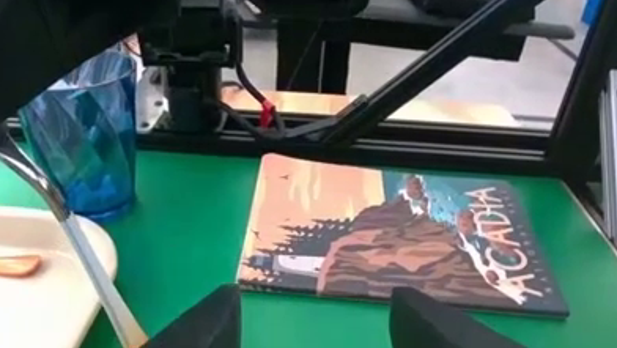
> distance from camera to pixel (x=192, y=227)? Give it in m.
around 0.386 m
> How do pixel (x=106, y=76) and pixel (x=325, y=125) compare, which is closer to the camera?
pixel (x=106, y=76)
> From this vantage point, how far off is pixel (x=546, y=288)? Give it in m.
around 0.347 m
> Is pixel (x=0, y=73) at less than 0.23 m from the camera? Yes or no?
yes
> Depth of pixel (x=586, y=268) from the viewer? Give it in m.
around 0.380 m
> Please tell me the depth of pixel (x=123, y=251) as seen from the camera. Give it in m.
around 0.357 m
